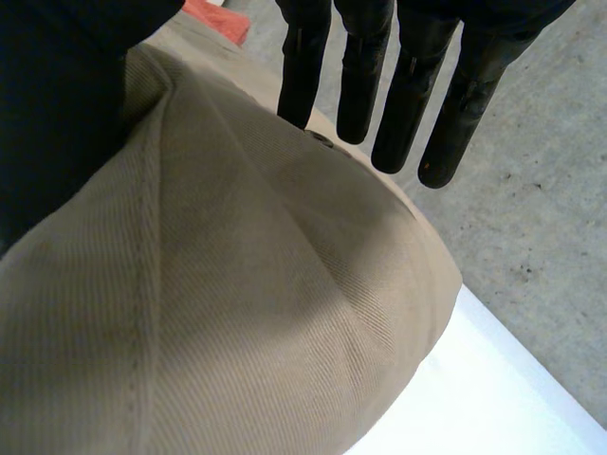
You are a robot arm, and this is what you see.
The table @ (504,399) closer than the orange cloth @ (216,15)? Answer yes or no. Yes.
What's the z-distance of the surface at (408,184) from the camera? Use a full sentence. From where the picture was taken, the surface at (408,184) is about 60.2 centimeters away.
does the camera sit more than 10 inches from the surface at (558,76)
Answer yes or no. Yes.
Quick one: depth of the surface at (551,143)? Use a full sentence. From where the picture was taken, the surface at (551,143) is about 50.5 centimeters away.
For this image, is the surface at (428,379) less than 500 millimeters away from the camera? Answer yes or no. Yes.
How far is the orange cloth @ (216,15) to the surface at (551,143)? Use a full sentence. The orange cloth @ (216,15) and the surface at (551,143) sit about 47.2 centimeters from each other.
